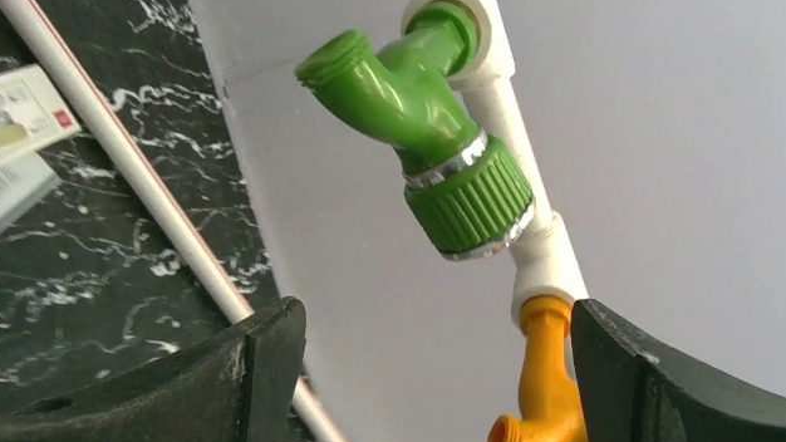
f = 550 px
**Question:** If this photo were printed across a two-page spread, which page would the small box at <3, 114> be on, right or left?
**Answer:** Left.

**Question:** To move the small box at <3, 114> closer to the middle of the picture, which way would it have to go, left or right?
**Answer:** Right.

